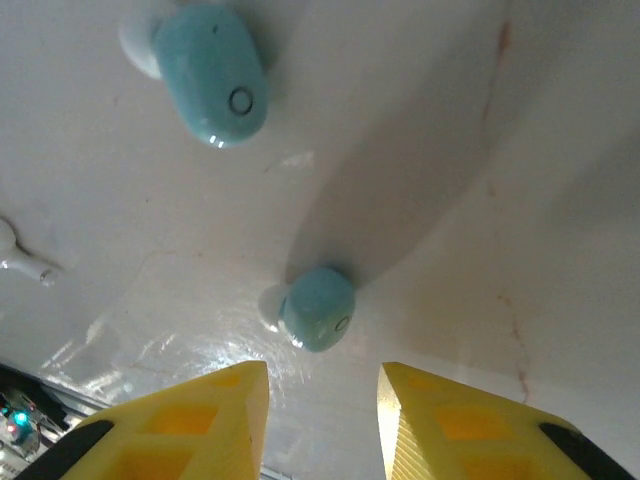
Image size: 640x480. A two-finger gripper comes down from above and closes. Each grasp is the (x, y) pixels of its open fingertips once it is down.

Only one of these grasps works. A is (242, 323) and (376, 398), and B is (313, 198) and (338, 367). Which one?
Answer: B

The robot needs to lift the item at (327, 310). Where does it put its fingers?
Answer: [[255, 259], [397, 337]]

